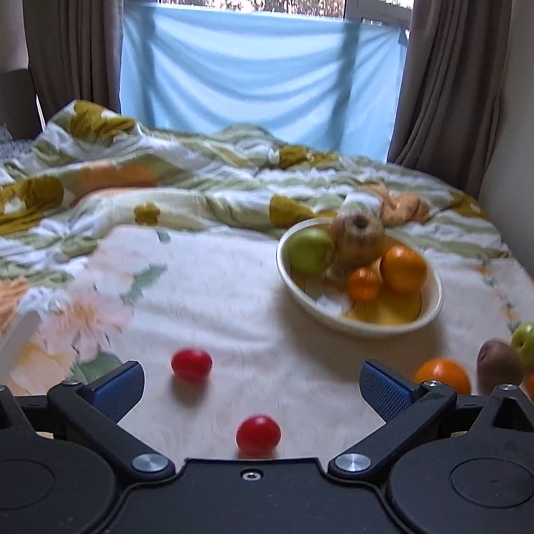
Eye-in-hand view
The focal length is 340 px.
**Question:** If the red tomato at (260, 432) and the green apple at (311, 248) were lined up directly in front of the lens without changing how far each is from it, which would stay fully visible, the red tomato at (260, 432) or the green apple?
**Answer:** the red tomato

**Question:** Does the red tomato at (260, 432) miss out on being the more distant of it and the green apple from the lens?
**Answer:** yes

